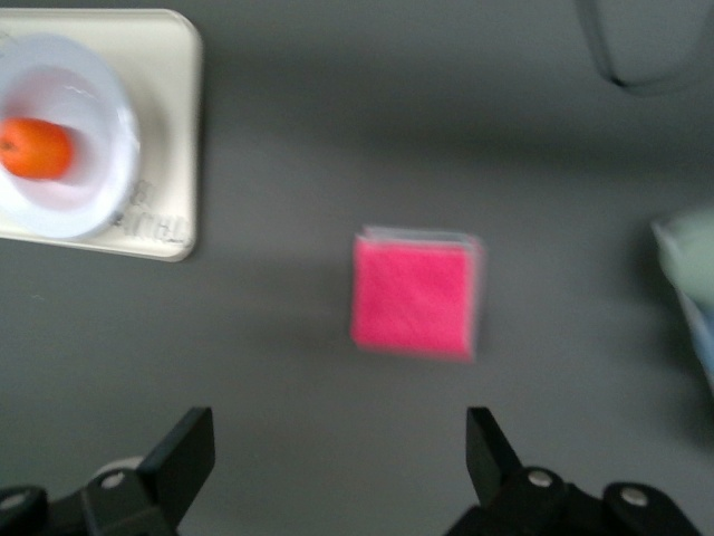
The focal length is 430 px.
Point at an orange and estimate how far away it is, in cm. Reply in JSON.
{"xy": [36, 145], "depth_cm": 47.1}
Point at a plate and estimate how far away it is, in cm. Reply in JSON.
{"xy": [56, 80], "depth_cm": 49.9}
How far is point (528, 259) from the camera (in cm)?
42.6
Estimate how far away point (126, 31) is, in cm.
48.6
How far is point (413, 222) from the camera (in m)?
0.445
